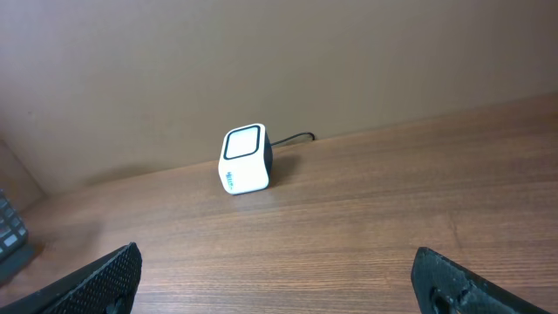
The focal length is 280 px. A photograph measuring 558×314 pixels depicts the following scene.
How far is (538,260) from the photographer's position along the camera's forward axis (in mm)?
255

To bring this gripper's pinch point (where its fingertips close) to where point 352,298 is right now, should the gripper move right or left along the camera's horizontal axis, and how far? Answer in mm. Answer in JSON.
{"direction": "right", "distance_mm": 75}

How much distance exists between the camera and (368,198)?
40.5cm

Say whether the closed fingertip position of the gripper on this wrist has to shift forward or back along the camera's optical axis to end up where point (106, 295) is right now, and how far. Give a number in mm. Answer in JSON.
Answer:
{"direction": "back", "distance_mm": 18}

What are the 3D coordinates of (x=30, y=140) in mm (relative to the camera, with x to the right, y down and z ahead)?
(-718, -44, 819)

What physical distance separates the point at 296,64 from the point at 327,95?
0.288ft

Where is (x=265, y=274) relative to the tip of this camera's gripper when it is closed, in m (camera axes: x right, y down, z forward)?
(-0.013, 0.107, 0.243)

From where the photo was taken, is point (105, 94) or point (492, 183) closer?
point (492, 183)

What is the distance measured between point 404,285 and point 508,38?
0.465m

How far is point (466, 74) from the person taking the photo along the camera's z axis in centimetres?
51.2

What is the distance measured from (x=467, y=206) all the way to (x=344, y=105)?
1.025 ft

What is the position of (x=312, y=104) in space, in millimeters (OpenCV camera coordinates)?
(76, -109, 597)

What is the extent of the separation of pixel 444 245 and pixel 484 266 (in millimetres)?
39

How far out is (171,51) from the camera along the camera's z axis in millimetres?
602

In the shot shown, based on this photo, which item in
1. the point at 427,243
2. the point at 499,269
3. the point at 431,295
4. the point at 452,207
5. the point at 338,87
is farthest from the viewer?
the point at 338,87

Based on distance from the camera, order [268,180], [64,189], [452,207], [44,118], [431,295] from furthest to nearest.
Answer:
1. [64,189]
2. [44,118]
3. [268,180]
4. [452,207]
5. [431,295]

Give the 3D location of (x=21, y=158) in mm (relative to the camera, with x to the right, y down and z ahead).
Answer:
(-785, 7, 862)

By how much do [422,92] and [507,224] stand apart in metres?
0.317

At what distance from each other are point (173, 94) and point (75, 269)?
0.392 meters

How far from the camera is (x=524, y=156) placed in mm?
380

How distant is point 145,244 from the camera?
47.4cm

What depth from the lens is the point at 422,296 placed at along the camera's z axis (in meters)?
0.088

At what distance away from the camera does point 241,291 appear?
0.327 metres

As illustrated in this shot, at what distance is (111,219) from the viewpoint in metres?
0.600

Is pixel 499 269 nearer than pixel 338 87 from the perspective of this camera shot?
Yes

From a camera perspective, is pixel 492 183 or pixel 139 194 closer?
pixel 492 183

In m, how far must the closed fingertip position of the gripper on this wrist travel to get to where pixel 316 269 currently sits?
0.250
